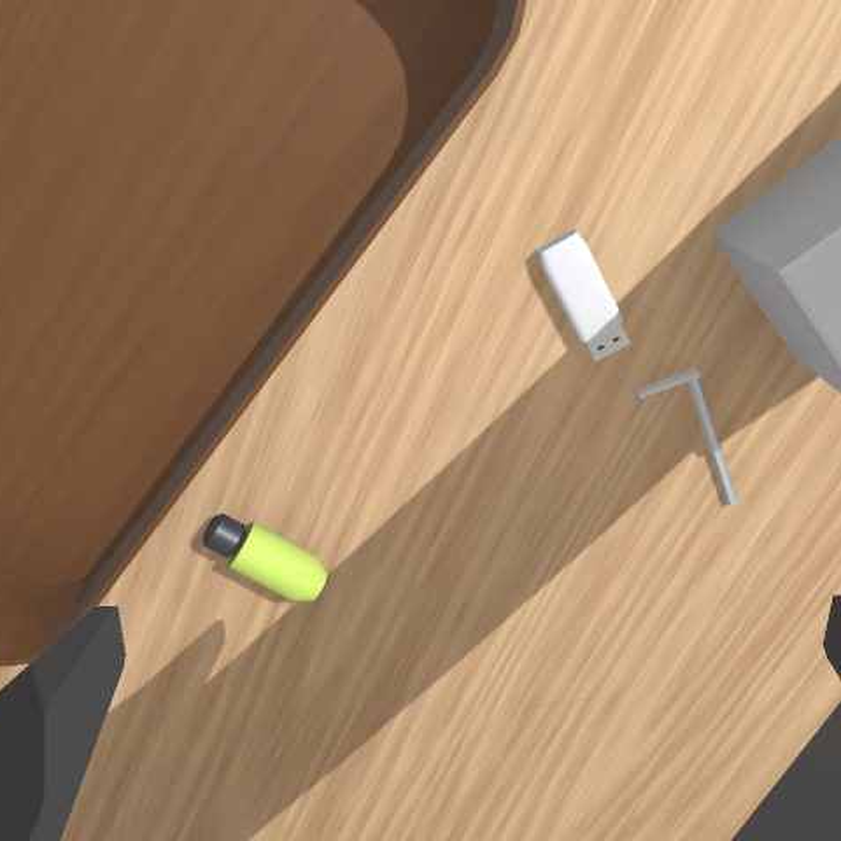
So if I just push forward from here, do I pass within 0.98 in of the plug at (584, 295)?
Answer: No.
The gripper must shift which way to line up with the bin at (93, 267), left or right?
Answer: Left.
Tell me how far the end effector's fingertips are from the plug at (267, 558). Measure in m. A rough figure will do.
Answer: Approximately 0.23 m.
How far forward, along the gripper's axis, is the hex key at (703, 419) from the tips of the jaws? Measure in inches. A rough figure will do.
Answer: Approximately 8 in.
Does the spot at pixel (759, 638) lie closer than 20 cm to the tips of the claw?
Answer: No.
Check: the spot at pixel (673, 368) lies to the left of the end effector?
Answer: No.
